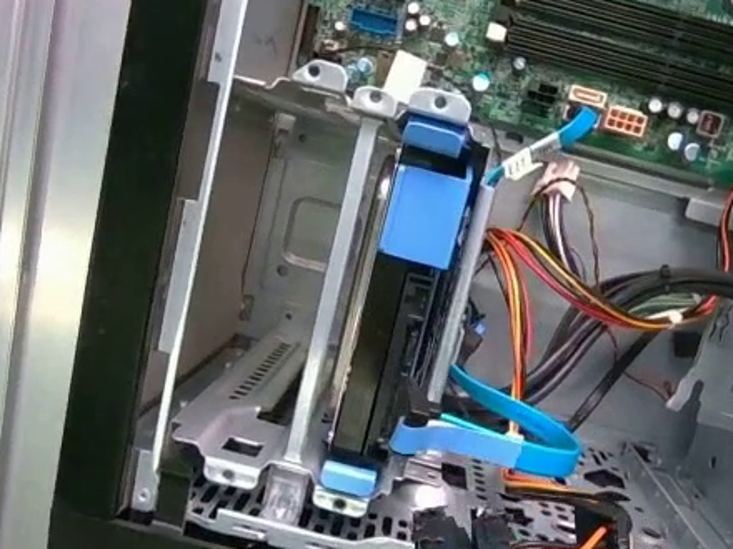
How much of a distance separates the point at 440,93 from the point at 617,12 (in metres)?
0.175

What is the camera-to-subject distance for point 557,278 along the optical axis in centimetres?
28.1

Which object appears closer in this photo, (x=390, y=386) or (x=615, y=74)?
(x=390, y=386)

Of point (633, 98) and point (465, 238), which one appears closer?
point (465, 238)

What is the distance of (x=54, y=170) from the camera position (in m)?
0.375

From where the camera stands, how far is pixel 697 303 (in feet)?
0.990

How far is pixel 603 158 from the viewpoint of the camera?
336 mm

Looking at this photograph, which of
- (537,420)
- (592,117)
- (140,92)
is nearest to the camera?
(140,92)

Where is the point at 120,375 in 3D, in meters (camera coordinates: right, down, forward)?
(-0.070, 0.029, 0.193)

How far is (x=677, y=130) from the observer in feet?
1.048

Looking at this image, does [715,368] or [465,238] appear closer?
[465,238]

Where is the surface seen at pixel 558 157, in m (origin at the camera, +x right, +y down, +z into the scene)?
(0.099, -0.060, 0.335)

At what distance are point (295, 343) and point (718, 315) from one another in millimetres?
209

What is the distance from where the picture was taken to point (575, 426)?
34.0cm

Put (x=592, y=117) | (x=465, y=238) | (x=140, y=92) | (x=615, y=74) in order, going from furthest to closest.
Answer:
1. (x=615, y=74)
2. (x=592, y=117)
3. (x=465, y=238)
4. (x=140, y=92)

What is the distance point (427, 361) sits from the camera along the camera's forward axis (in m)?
0.210

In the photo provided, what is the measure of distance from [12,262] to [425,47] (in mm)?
258

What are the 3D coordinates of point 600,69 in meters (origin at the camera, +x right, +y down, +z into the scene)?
(0.114, -0.100, 0.315)

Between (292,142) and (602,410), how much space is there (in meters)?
0.225

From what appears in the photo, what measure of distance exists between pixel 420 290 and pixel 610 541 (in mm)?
91

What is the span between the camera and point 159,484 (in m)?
0.203

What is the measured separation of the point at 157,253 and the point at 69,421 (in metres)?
0.057

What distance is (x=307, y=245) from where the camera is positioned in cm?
36.4
